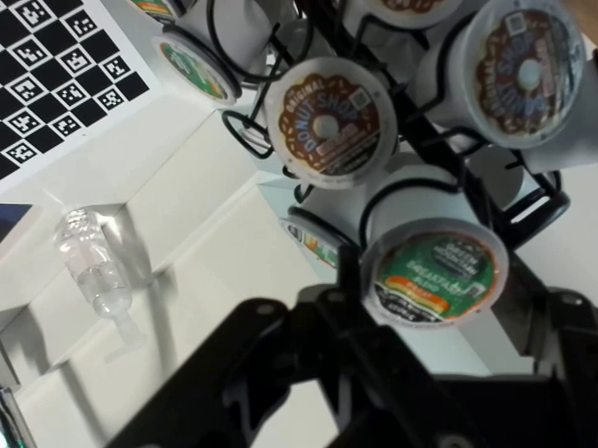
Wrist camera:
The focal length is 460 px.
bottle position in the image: (94, 274)
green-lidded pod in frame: Yes.
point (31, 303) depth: 70 centimeters.
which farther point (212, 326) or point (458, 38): Point (212, 326).
